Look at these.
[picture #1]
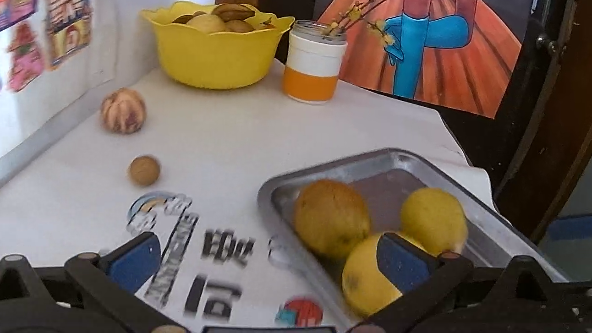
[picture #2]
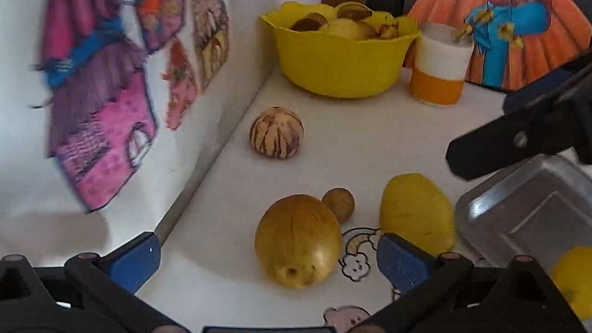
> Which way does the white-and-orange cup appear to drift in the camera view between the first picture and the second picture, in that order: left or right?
right
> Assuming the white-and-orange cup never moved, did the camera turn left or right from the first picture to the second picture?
left
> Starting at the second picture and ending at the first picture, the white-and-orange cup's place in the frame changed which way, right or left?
left
